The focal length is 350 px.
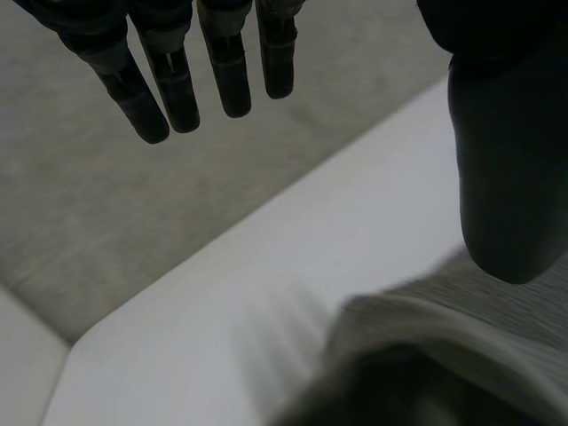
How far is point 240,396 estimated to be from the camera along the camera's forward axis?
1.079 feet

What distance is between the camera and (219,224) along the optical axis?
67.2cm

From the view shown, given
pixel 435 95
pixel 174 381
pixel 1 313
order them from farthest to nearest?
pixel 435 95, pixel 1 313, pixel 174 381

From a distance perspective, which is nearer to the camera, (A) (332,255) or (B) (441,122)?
(A) (332,255)

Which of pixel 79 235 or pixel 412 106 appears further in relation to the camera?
pixel 412 106

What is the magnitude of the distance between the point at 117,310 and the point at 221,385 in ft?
1.219

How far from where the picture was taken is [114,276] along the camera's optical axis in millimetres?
628

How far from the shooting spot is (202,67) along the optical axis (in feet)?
1.957

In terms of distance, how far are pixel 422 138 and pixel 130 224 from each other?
523mm

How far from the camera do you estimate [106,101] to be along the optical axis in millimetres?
560

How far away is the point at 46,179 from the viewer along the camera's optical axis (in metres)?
0.557

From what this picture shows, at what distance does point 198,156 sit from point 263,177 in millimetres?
129

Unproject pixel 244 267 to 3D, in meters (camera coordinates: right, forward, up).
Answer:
(-0.060, 0.521, -0.077)

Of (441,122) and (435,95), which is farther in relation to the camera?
(435,95)

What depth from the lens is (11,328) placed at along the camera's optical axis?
527mm

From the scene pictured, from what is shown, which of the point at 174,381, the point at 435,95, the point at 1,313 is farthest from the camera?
the point at 435,95

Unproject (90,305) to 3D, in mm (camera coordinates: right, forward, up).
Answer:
(-351, 626, -163)

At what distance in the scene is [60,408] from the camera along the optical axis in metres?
0.468

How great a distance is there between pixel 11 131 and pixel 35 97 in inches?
2.53

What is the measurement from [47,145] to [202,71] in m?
0.276

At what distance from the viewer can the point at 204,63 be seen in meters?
0.596

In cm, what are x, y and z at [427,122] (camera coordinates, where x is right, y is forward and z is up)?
(25.3, 61.6, 16.7)

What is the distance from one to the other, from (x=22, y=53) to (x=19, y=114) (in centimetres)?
8.7
